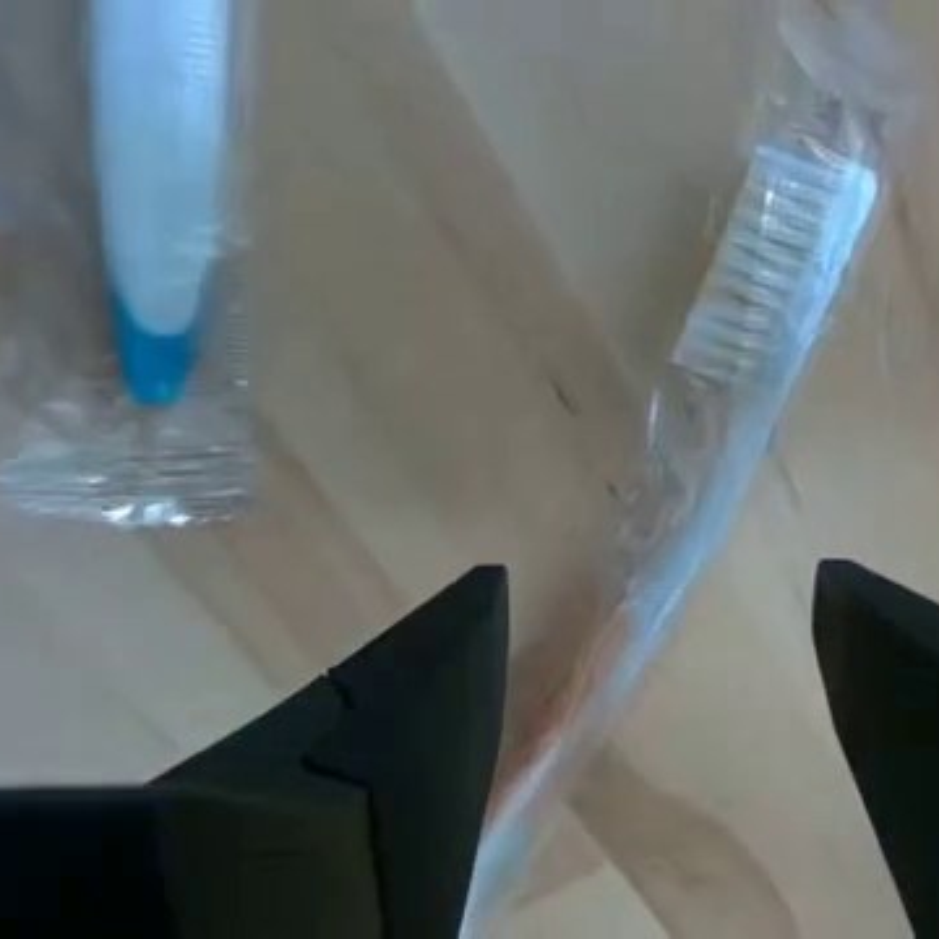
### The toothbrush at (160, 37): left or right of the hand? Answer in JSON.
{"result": "left"}

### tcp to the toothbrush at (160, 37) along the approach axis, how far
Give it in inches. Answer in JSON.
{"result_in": 0.6}

